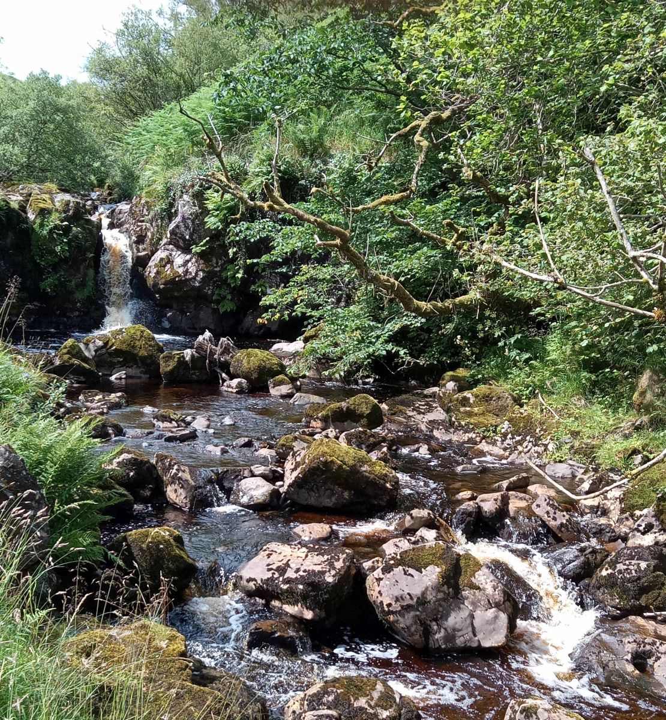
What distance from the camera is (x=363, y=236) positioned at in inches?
500

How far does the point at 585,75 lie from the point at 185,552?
8.95 meters

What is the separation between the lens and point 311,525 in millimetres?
6535

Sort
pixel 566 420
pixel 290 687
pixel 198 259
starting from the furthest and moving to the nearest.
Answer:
pixel 198 259 → pixel 566 420 → pixel 290 687

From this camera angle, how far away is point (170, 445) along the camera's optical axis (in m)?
9.15

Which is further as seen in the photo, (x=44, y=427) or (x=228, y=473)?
(x=228, y=473)

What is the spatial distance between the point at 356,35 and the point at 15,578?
13.0m

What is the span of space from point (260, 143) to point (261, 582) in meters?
16.2

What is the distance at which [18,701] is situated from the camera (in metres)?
1.89

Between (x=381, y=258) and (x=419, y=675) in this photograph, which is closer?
(x=419, y=675)

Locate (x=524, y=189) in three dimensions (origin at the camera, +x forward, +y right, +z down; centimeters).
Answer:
(886, 295, -263)

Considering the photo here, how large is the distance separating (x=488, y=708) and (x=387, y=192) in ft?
37.0

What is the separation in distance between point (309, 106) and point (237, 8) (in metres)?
2.64

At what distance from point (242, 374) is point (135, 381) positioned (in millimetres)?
2537

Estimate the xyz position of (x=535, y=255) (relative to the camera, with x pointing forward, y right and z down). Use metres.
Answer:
(8.50, 2.99, -1.54)

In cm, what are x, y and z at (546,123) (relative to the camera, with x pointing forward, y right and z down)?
(980, 363, -403)

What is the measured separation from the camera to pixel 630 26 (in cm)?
848

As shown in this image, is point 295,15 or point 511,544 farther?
point 295,15

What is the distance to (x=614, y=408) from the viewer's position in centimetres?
923

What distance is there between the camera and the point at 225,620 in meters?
4.99

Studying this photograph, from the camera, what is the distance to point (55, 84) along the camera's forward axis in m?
23.5

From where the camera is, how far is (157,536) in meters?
5.22

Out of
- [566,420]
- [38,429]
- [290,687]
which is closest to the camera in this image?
[290,687]
